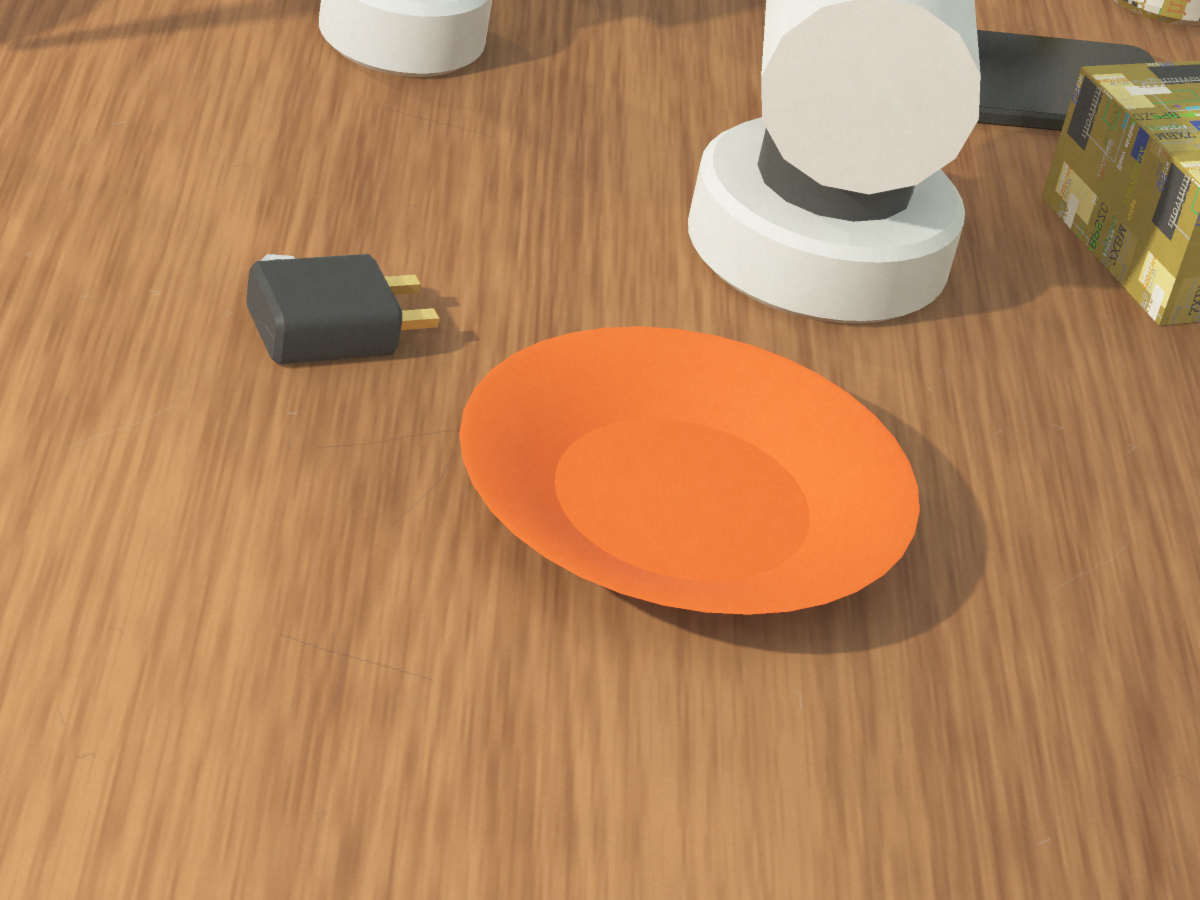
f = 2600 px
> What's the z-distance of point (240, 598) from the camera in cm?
~81.6cm
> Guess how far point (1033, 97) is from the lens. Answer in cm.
~116.3cm
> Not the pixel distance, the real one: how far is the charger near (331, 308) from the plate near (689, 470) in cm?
~13.8cm
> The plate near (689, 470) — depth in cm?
~90.3cm
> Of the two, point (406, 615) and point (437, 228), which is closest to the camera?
point (406, 615)
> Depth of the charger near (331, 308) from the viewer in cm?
~91.4cm
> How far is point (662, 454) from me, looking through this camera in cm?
~90.8cm
